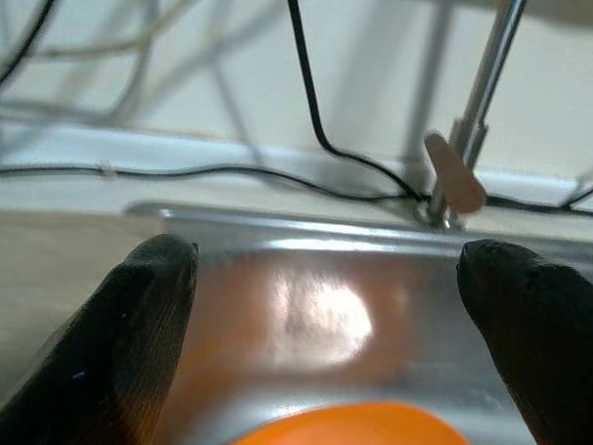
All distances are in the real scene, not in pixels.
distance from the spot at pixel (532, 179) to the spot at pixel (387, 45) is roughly 211 mm
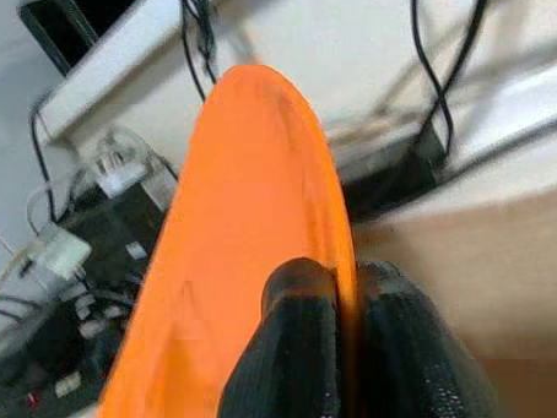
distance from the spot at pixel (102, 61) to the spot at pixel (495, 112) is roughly 405 mm
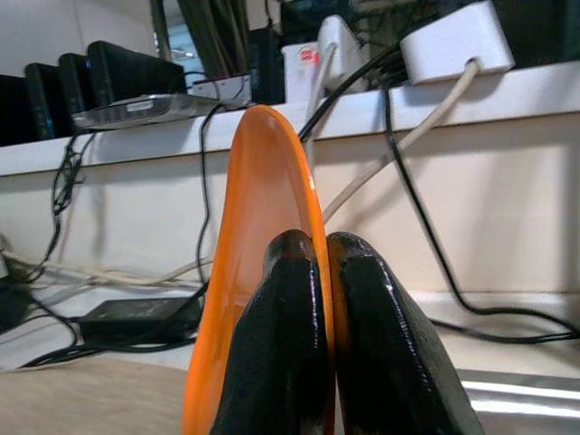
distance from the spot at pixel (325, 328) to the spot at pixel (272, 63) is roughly 396 mm
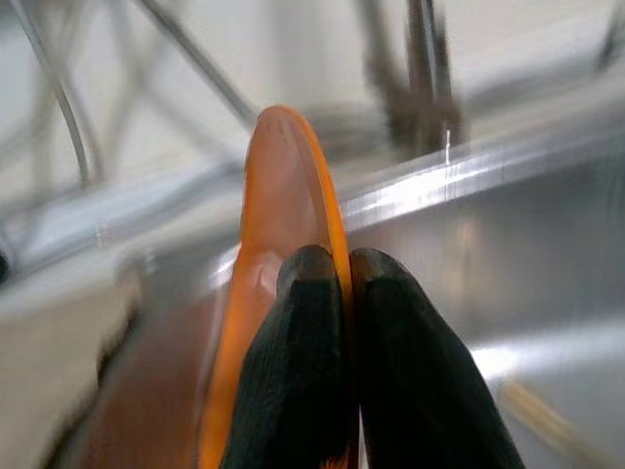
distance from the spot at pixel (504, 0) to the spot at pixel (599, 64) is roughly 101 mm
